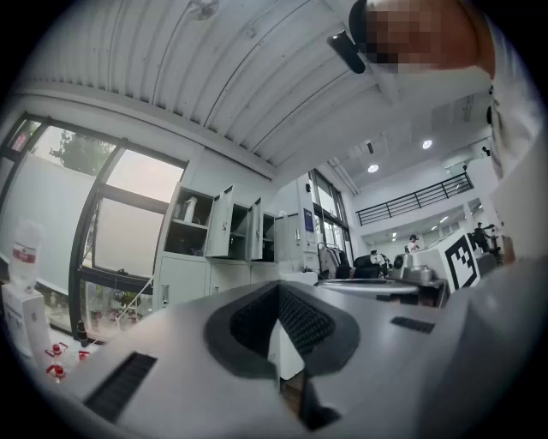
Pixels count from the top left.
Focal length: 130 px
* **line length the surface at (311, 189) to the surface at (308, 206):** 1.18 m
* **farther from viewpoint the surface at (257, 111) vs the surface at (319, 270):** the surface at (319, 270)
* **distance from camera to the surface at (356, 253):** 4.63 m
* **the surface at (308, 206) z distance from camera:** 2.62 m
